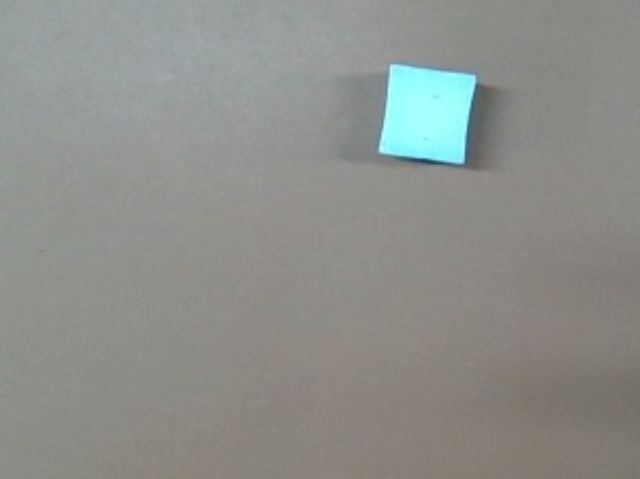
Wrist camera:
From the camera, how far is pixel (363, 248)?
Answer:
63.3 centimetres
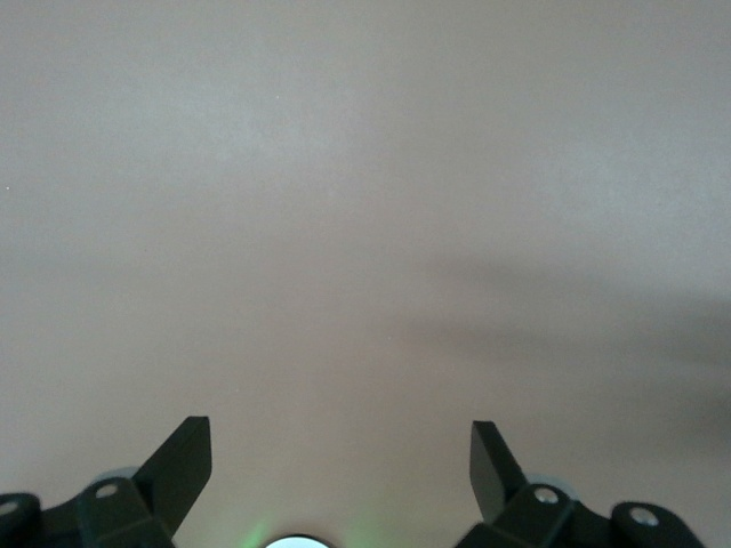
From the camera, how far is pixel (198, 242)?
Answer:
59.7 centimetres
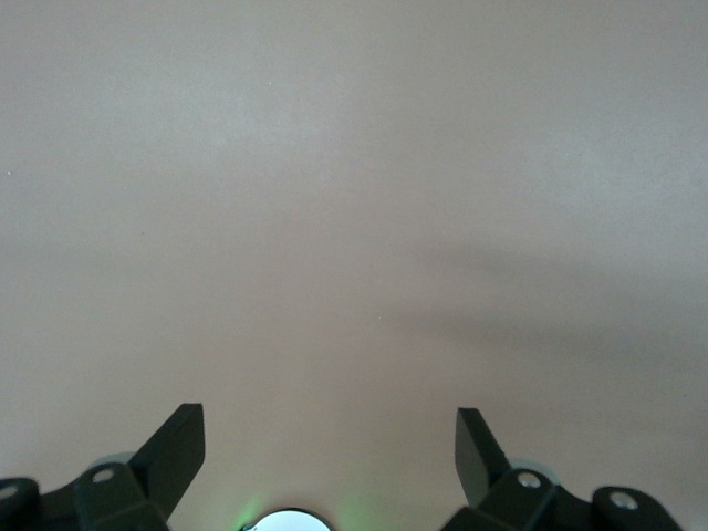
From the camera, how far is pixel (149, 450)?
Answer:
11.7 centimetres
